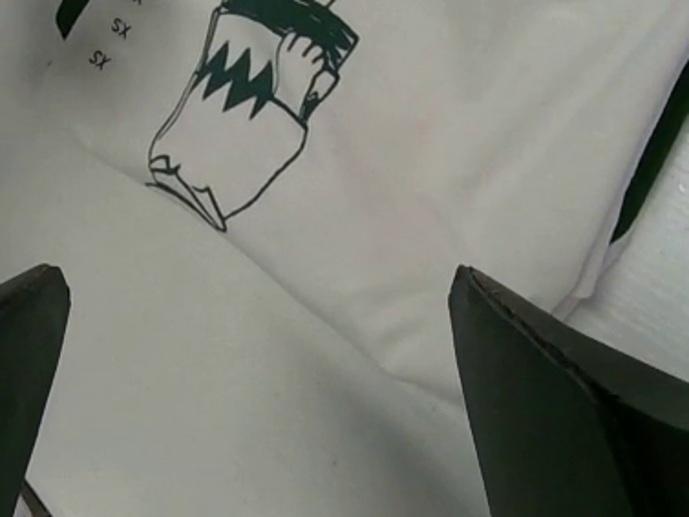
Looking at this photo, would you say the spot at pixel (220, 211) is nearer to the camera than the printed shirt @ (470, 31)? Return JSON.
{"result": false}
Which is farther away in this picture, the spot at pixel (293, 141) or the spot at pixel (556, 293)? Return JSON.
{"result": "spot at pixel (293, 141)"}
Is the spot at pixel (4, 68) or is the spot at pixel (152, 443) the farther one from the camera? Return JSON.
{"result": "spot at pixel (4, 68)"}
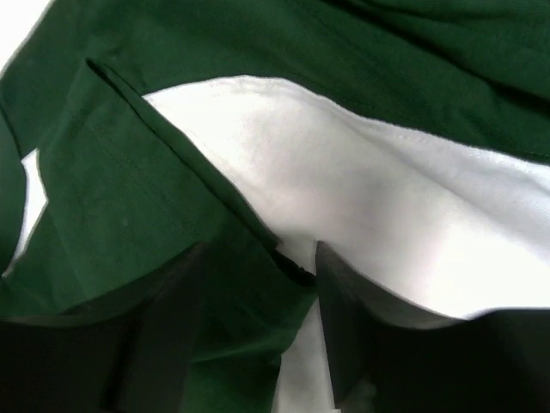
Looking at this photo, would you say the spot at pixel (443, 218) is nearer to the camera than the dark green fabric t-shirt @ (113, 172)? Return JSON.
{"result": true}
Which is farther away in this picture, the spot at pixel (223, 181) or the spot at pixel (60, 189)? Return JSON.
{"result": "spot at pixel (60, 189)"}
Is the spot at pixel (384, 148) or is the spot at pixel (149, 65) the farther one from the camera? Return JSON.
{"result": "spot at pixel (149, 65)"}
